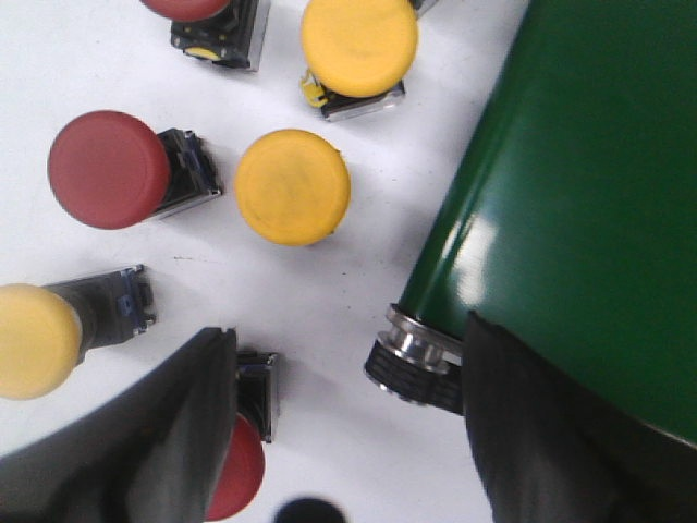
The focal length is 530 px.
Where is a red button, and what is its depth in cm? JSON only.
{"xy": [107, 160], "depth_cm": 17.2}
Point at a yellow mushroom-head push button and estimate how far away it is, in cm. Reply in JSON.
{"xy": [359, 43], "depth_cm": 17.2}
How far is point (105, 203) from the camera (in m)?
0.17
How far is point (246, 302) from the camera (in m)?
0.25
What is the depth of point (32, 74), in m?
0.24
